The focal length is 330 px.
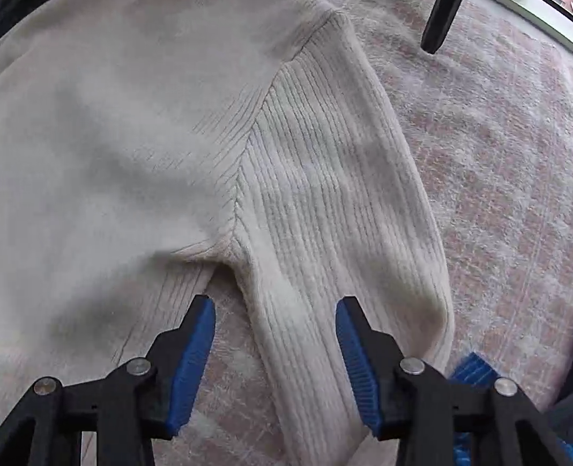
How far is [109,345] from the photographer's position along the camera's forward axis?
0.475ft

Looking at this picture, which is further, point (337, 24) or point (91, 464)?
point (337, 24)

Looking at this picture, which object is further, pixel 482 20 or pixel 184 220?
pixel 482 20

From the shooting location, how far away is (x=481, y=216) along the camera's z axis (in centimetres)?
16.5

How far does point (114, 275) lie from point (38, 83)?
0.182m

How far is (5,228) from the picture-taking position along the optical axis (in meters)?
0.153

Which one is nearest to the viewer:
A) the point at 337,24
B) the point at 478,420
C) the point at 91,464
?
the point at 478,420

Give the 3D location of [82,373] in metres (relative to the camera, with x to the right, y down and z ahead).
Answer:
(-0.105, 0.075, 0.138)

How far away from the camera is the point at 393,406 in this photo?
6.9 centimetres

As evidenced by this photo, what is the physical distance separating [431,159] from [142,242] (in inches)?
6.49

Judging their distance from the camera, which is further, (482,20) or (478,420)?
(482,20)

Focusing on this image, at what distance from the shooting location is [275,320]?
144mm

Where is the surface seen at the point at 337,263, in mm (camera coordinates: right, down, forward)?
(24, 14, 155)

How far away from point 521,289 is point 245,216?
0.160 meters

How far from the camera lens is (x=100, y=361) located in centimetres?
14.2

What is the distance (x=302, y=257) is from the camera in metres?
0.156

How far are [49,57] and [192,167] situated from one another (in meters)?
0.196

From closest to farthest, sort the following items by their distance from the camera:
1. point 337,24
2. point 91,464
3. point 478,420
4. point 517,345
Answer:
point 478,420
point 91,464
point 517,345
point 337,24

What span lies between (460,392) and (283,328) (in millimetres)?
86

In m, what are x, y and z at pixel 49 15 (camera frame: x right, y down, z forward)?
(-0.232, -0.212, 0.208)

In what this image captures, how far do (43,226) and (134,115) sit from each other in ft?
0.288

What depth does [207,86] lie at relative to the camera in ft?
0.616

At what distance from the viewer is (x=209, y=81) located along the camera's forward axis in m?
0.189
